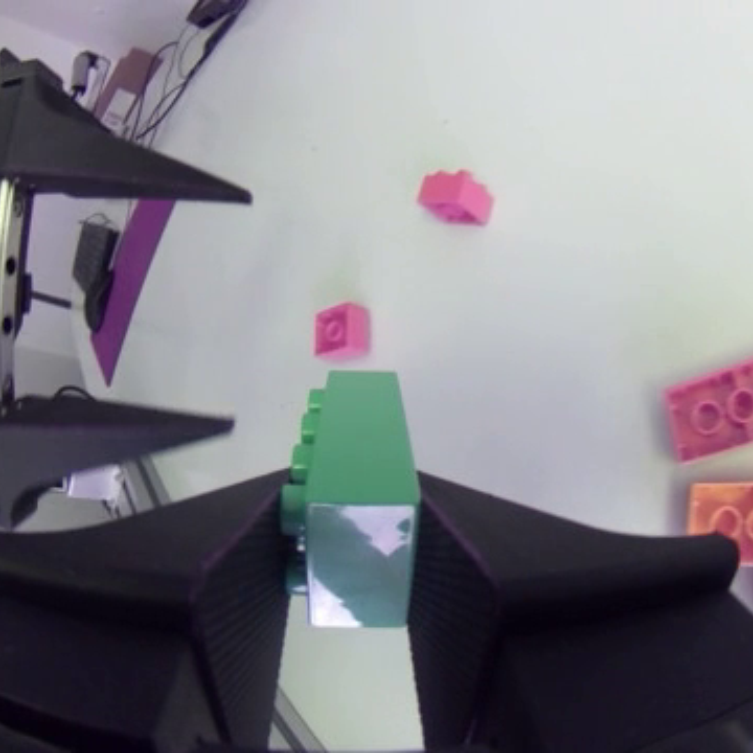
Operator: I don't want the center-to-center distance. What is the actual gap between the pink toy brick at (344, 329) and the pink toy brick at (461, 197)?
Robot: 0.075 metres
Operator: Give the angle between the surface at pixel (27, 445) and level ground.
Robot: 64°
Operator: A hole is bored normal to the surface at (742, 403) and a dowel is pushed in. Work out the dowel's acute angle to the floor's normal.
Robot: 5°
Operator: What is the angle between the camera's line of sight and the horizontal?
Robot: 47°
